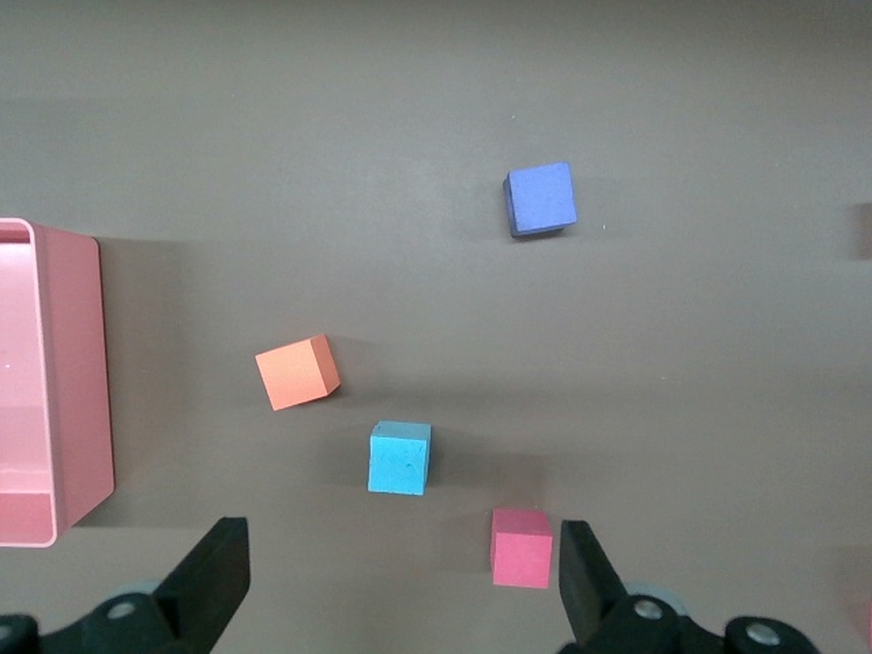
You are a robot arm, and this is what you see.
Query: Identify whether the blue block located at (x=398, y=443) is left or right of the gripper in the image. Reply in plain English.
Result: Easy: left.
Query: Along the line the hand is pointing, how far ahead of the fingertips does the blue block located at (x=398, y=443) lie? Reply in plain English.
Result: About 36.8 centimeters, forward only.
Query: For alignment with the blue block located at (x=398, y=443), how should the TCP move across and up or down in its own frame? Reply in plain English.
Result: You'd move 3.3 centimeters left and 8.3 centimeters down.
